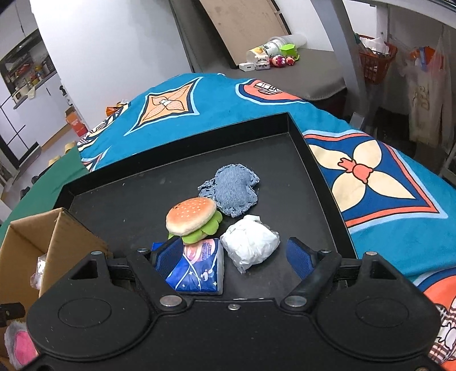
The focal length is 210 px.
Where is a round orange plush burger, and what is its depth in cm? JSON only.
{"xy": [195, 218], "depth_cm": 18.6}
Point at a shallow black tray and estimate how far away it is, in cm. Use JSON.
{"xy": [124, 201], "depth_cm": 27.6}
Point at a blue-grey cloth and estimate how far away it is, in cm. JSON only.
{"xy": [230, 189], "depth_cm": 22.2}
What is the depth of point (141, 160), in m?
0.290
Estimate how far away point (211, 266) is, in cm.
17.3
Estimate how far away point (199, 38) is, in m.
0.563
